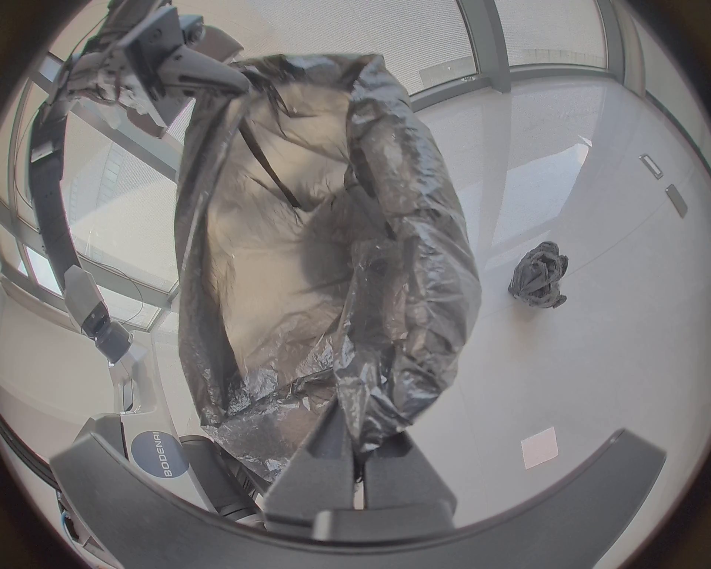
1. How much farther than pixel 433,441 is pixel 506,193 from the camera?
Pixel 506,193 is farther by 80 mm.
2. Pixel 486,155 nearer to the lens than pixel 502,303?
no
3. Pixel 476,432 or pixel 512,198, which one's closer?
The nearer one is pixel 476,432.
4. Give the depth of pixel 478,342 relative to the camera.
350 mm from the camera.
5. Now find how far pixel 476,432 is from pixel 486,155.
Straight line: 750 mm.
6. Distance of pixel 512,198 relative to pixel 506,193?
Looks like 23 mm.
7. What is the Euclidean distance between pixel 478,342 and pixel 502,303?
It comes to 100 mm.
